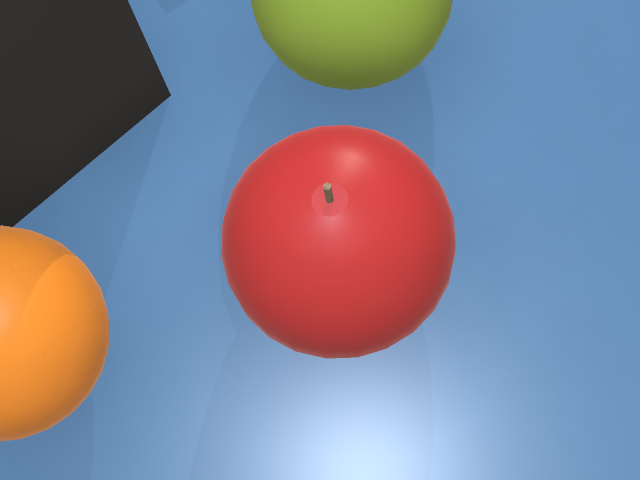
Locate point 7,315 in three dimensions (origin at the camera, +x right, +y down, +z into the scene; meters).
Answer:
(-0.099, 0.024, 0.326)

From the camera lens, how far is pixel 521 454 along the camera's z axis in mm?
362

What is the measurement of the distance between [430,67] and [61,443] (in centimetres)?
20.6

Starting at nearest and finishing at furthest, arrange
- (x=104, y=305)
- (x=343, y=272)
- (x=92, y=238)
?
(x=343, y=272) → (x=104, y=305) → (x=92, y=238)

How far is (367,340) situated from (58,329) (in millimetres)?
100

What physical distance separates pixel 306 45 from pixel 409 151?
59 millimetres

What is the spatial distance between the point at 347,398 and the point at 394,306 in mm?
61

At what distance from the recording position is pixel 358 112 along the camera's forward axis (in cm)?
41.6

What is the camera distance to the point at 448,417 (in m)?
0.37

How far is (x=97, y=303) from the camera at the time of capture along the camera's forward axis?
352 millimetres

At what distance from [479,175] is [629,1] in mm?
100

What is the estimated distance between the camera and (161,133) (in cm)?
42.0

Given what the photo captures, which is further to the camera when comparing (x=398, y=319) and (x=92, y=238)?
(x=92, y=238)

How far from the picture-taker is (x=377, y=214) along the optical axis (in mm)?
321

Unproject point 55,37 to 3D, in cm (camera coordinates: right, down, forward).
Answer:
(-9.0, -6.9, 34.8)

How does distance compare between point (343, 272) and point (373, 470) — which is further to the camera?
point (373, 470)

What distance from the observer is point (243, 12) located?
1.435ft

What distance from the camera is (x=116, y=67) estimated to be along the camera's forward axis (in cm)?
38.5

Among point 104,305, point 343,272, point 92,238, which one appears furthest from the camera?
point 92,238

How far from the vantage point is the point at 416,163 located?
1.113 ft

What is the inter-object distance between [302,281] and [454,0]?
6.67 inches

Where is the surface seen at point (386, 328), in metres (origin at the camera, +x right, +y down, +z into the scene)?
(0.021, 0.029, 0.332)
